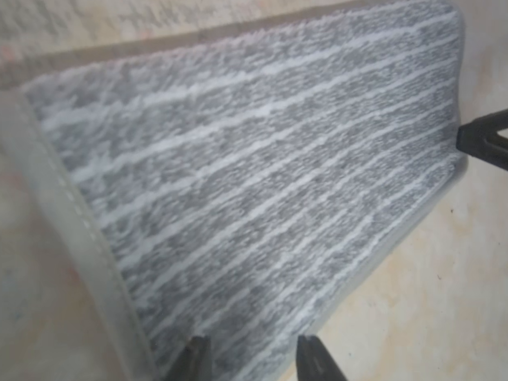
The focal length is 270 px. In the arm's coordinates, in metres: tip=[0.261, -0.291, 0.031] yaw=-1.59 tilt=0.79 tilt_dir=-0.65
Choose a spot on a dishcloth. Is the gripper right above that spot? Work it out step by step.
Dishcloth: at (248, 183)
Spot straight below the gripper: (225, 325)
Gap right in the picture ≈ 0.006 m
Gap up in the picture ≈ 0.051 m
Picture right, in the arm's axes = (cos(yaw), sin(yaw)) = (cos(-1.59), sin(-1.59)) = (-0.019, -1.000)
Picture up, in the arm's axes = (-sin(yaw), cos(yaw)) = (1.000, -0.019)
Move = gap right · picture right + gap up · picture up = 0.006 · (-0.019, -1.000) + 0.051 · (1.000, -0.019) = (0.051, -0.007) m
Goal = tip + move = (0.261, -0.291) + (0.051, -0.007) = (0.312, -0.298) m
Length of the move = √(0.051² + (-0.007)²) = 0.051 m
Lined up (within 0.02 m)? 0.051 ≥ 0.02, so no
